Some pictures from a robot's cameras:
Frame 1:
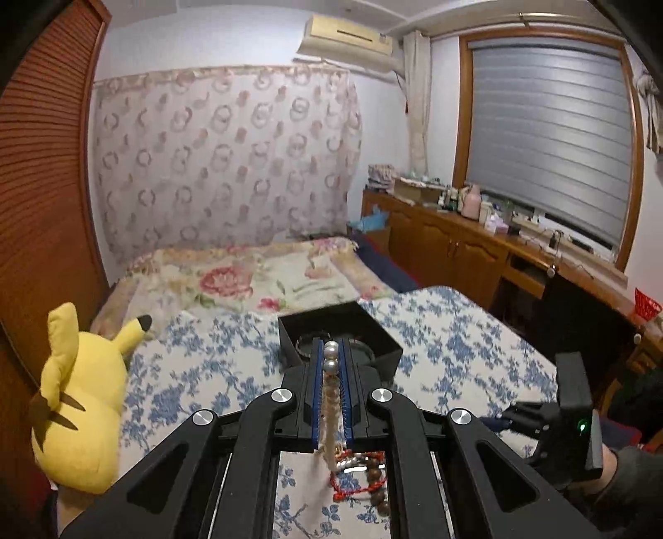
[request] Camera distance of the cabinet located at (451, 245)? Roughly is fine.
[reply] about 1.5 m
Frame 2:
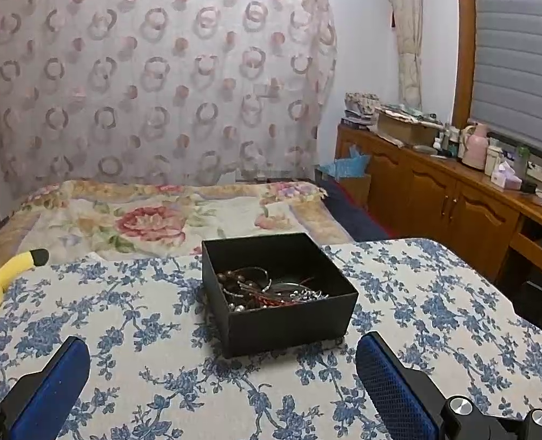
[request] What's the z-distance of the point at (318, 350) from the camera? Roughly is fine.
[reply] about 0.3 m
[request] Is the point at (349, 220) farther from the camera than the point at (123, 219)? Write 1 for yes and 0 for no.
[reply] 1
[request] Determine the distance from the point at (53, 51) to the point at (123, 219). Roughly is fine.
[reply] about 1.4 m
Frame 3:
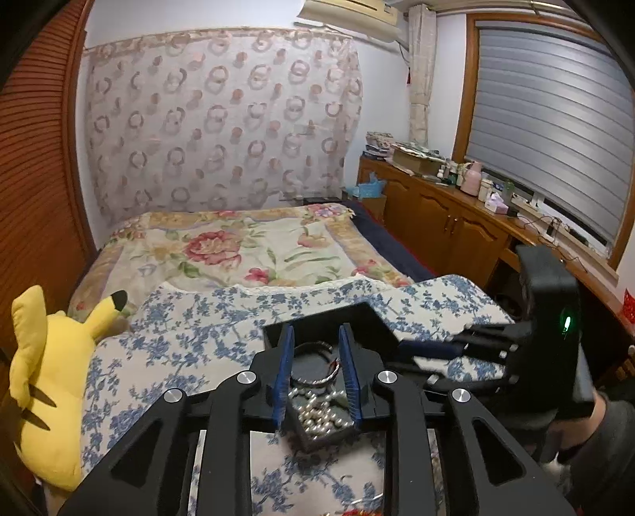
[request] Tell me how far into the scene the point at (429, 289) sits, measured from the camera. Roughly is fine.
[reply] about 0.4 m
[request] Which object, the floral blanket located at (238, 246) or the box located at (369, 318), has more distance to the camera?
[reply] the floral blanket
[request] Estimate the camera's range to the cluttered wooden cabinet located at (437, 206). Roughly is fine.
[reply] about 1.4 m
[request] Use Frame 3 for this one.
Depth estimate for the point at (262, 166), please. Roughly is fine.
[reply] about 1.8 m
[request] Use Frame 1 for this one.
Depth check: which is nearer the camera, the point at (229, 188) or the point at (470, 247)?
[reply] the point at (470, 247)
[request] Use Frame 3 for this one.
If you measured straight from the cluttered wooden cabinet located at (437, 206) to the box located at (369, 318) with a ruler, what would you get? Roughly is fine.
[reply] about 1.5 m
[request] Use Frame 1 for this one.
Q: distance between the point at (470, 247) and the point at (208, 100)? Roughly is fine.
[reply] about 2.2 m
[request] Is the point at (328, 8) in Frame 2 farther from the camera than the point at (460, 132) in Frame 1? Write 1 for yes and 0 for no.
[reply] 1
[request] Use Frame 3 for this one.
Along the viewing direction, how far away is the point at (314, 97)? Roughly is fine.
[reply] about 1.6 m
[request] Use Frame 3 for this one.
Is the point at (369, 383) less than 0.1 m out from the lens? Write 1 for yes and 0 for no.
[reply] 1
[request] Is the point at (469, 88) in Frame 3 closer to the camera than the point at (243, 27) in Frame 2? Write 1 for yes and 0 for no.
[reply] 1
